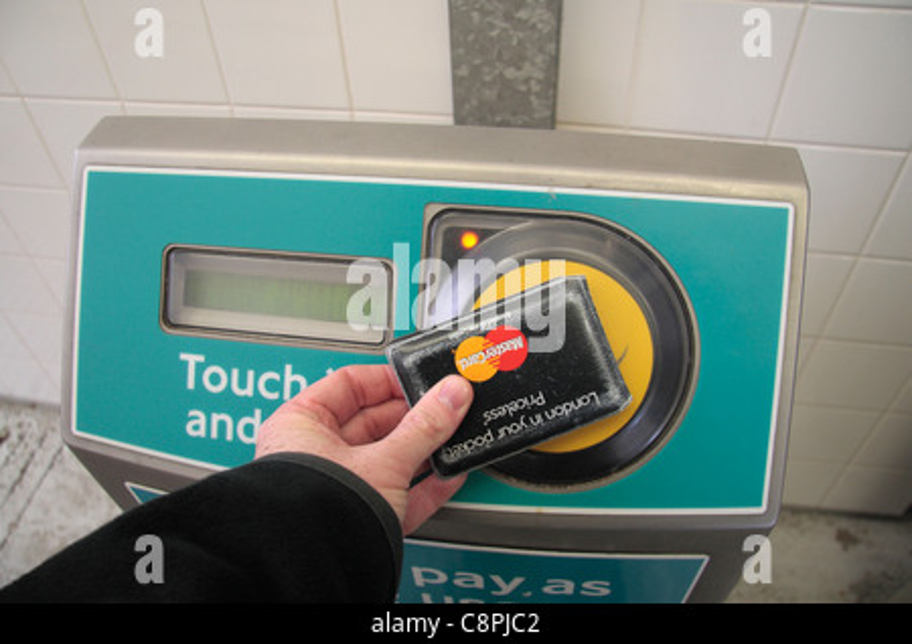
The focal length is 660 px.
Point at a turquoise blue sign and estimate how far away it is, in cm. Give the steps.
Position in the image: (382, 223)
Edges: (78, 290), (777, 357)
Apparent size = √((777 − 78)² + (357 − 290)²) = 702 px
Physical size ≈ 36.6 cm
Distance = focal length × physical size ÷ apparent size = 660 × 36.6 ÷ 702 = 34.4 cm
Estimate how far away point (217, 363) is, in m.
0.349
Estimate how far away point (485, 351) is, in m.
0.312
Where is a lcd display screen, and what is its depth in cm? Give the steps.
Position in the image: (276, 296)
Edges: (163, 284), (392, 306)
Apparent size = √((392 − 163)² + (306 − 284)²) = 230 px
Physical size ≈ 12.3 cm
Distance = focal length × physical size ÷ apparent size = 660 × 12.3 ÷ 230 = 35.3 cm
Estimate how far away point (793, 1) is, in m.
0.423
